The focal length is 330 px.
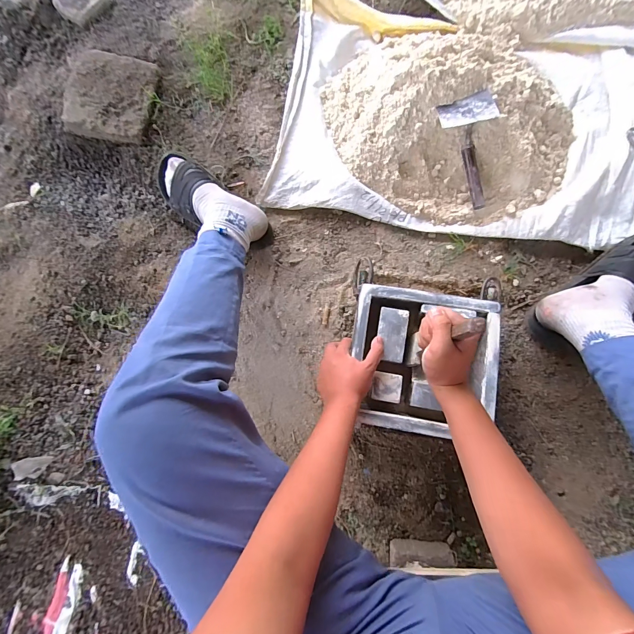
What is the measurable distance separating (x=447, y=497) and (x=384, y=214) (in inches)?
23.26

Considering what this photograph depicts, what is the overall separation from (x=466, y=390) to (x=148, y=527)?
40.0cm

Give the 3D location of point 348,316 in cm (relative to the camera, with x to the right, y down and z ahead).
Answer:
(6.8, -0.1, 71.4)

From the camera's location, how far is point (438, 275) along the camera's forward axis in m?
0.707

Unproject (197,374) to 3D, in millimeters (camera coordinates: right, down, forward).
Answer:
(-148, 71, 407)

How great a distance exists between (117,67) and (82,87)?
0.310ft

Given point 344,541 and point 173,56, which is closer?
point 344,541

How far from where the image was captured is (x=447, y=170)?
71.3cm

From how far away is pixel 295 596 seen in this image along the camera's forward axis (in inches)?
11.41

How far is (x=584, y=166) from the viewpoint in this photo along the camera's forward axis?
69.0 cm

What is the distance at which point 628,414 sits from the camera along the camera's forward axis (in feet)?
1.633

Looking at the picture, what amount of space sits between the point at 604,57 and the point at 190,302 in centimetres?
101.7

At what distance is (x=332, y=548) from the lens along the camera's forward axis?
1.372 feet

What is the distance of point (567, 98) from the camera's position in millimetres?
730

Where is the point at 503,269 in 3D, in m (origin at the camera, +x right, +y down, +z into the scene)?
(0.397, -0.101, 0.700)

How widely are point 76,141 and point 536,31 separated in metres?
1.108

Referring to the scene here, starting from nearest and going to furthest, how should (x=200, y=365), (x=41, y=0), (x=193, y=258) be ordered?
(x=200, y=365) → (x=193, y=258) → (x=41, y=0)

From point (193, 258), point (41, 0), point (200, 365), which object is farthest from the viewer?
point (41, 0)

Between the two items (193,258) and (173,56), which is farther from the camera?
(173,56)

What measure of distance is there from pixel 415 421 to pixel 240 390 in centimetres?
37.1

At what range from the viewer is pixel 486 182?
2.284 ft

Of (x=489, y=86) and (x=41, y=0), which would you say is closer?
(x=489, y=86)

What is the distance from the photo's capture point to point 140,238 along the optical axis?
76.8cm
